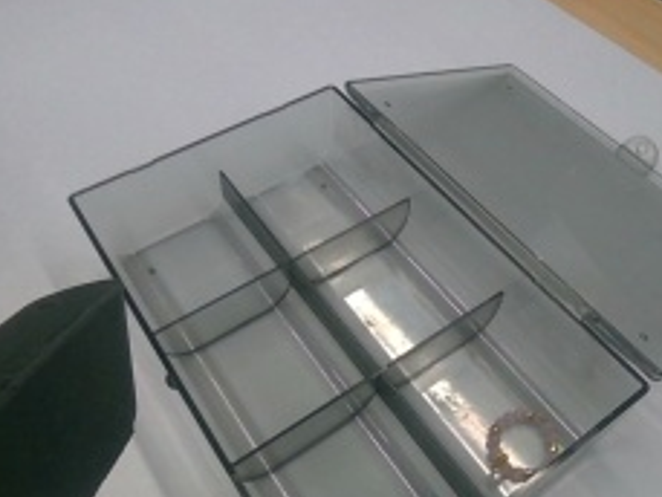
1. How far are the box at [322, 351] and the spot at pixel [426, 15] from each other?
My estimate is 25.6 centimetres.
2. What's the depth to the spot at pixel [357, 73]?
It's 36.9 centimetres away.
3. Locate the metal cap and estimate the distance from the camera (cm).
I don't see any metal cap in this image.
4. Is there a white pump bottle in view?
No
